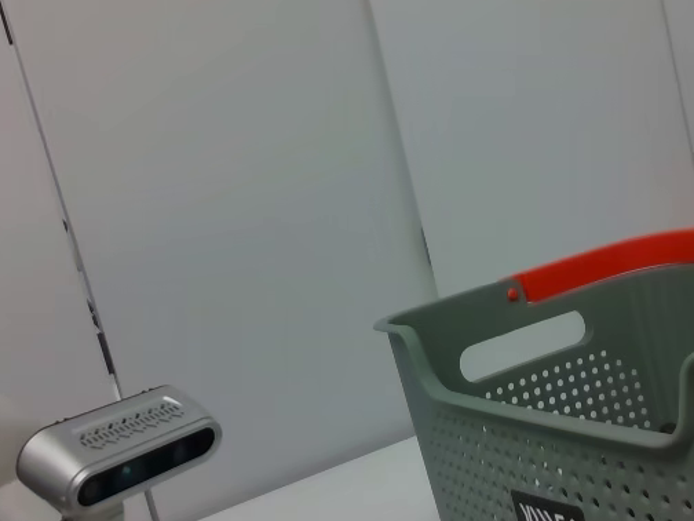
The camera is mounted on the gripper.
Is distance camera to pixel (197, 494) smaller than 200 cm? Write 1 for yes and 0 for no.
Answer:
1
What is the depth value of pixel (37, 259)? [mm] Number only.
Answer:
840
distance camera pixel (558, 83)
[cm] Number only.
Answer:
75.7
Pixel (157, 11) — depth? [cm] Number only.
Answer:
87.6
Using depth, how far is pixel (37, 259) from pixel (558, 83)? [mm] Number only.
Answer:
528
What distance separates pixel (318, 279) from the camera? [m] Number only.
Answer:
0.927
